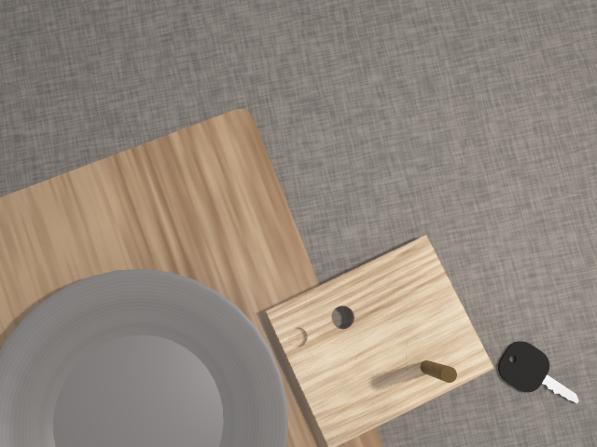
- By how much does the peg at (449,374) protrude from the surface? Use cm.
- About 6 centimetres.
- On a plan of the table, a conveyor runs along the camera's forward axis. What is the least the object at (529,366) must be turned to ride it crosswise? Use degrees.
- About 34°.
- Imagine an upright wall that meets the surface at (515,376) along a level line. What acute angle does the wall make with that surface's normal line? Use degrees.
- About 0°.
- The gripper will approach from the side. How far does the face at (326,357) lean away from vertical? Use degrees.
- About 90°.
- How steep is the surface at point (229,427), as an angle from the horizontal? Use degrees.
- About 25°.
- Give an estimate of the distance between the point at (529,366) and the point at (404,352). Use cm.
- About 8 centimetres.
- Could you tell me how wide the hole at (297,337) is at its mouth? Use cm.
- About 1 centimetre.
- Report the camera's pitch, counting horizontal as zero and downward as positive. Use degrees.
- About 81°.
